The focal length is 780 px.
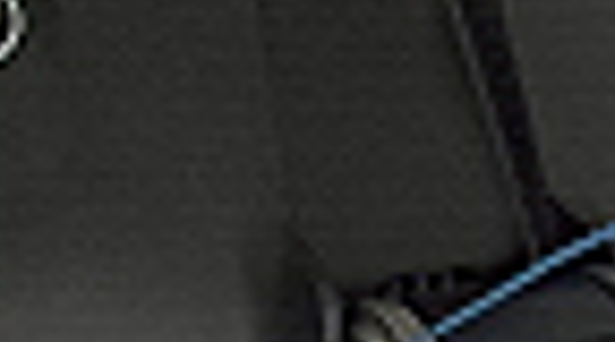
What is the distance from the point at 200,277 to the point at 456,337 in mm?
144

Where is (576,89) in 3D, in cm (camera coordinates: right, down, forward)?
(19.9, -6.0, 57.4)

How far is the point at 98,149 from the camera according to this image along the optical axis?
1.443 ft

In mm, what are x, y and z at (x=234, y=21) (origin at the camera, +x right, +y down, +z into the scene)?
(-45, -93, 480)

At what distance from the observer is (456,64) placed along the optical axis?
58.8 centimetres

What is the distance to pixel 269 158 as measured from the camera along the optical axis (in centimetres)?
46.3

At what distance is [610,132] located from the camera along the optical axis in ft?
1.885

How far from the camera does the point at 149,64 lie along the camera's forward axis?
459 millimetres

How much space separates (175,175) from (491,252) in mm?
231

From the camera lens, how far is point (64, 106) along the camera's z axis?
439mm

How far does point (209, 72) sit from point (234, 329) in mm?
153

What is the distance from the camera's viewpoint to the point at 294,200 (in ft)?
1.628

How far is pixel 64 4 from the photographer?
0.451 meters

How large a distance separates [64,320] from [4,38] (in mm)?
160

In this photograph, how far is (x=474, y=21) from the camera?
23.26 inches

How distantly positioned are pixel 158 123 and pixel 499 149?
25.7 centimetres

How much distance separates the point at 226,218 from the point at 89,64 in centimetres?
11.9

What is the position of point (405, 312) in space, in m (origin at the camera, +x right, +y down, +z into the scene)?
(0.051, 0.073, 0.404)
